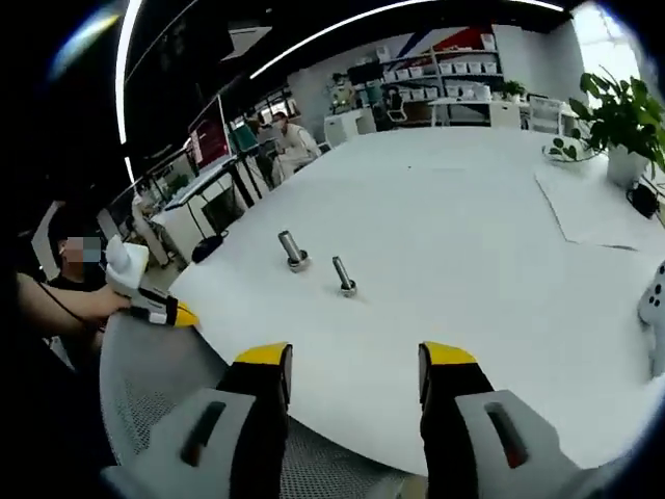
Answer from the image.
Prompt: Estimate depth: the shelves at (454, 76). No need to be exact. If it isn't there, say 'null'.
Response: Approx. 2.55 m.

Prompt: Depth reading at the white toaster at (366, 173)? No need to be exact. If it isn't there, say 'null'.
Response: null

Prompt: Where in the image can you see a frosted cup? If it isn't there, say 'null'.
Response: null

